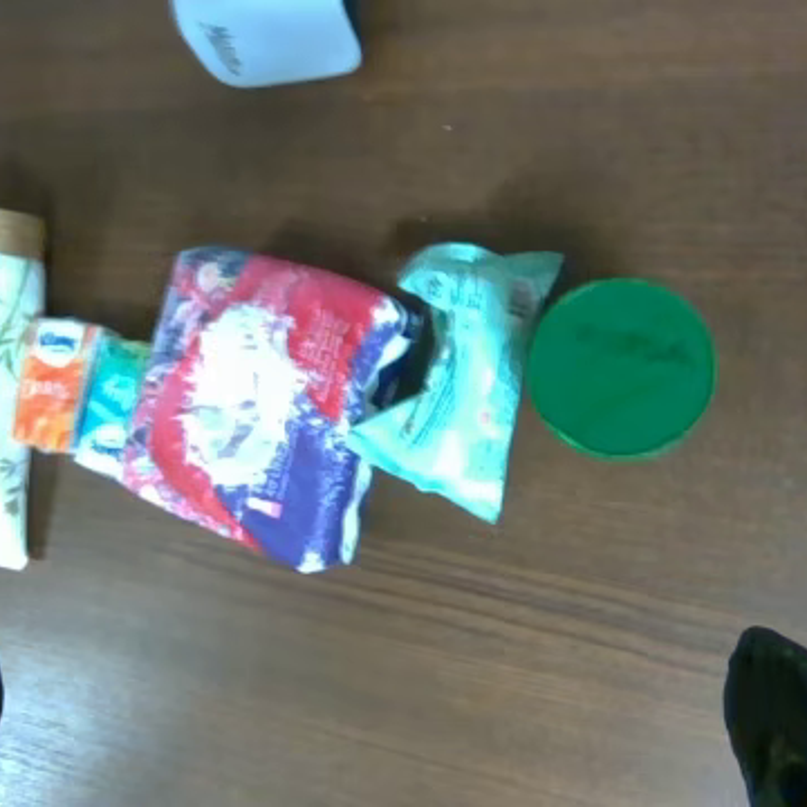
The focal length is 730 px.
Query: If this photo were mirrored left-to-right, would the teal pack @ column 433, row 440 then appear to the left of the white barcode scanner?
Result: yes
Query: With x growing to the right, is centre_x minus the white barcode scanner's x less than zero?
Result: no
